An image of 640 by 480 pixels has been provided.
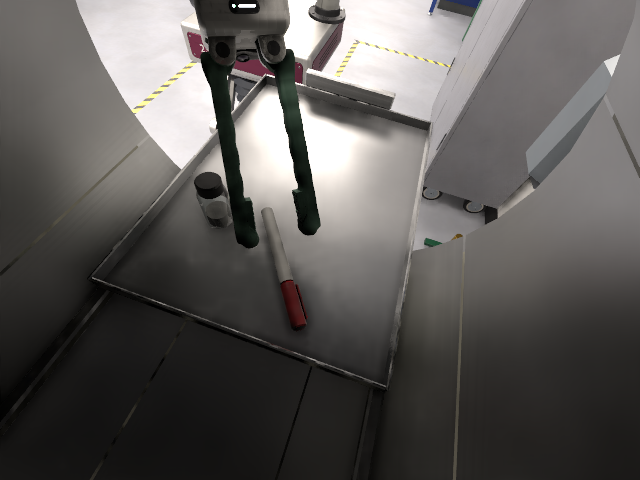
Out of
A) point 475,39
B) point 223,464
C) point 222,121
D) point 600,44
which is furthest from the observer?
point 475,39

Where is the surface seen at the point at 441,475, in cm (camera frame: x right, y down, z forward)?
(8.0, 15.5, 18.4)

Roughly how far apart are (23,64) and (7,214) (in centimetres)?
10.9

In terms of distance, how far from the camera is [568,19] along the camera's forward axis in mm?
953

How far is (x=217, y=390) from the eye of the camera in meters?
0.29

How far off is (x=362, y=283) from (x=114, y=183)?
268 millimetres

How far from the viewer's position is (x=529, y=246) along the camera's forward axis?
20.1cm

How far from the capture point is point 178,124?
6.560 feet

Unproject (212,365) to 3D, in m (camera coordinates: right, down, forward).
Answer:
(-0.115, 0.134, 0.300)

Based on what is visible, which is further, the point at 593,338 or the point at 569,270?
the point at 569,270

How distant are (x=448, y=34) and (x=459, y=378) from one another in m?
4.29

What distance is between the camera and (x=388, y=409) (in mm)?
238

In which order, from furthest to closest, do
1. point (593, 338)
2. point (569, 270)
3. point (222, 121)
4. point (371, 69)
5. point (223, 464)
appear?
point (371, 69)
point (223, 464)
point (222, 121)
point (569, 270)
point (593, 338)

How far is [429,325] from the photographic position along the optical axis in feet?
0.84

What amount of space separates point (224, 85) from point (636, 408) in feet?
0.89

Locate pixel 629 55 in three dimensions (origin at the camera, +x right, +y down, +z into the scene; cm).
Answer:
(14.9, -8.9, 13.5)

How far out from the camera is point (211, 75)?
19.4 cm

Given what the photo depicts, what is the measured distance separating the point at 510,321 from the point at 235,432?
0.26 m

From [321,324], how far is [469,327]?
12.2cm

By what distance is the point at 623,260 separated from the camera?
125mm

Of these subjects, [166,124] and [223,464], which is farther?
[166,124]

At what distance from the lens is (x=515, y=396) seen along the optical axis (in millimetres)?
166

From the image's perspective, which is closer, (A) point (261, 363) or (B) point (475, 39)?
(A) point (261, 363)
